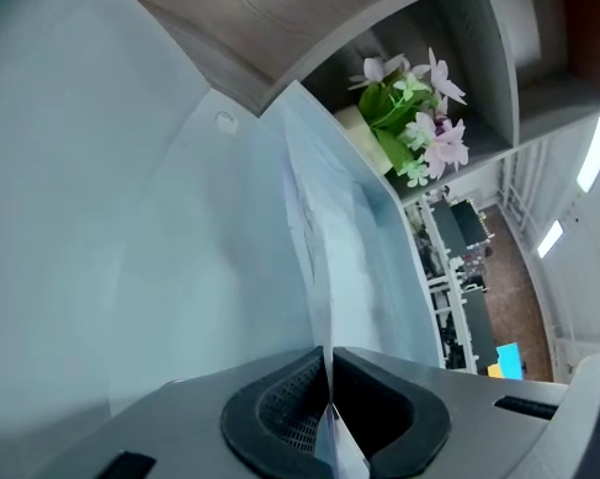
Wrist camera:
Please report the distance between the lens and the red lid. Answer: I don't see a red lid.
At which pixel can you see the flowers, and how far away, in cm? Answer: (413,113), 17.5 centimetres
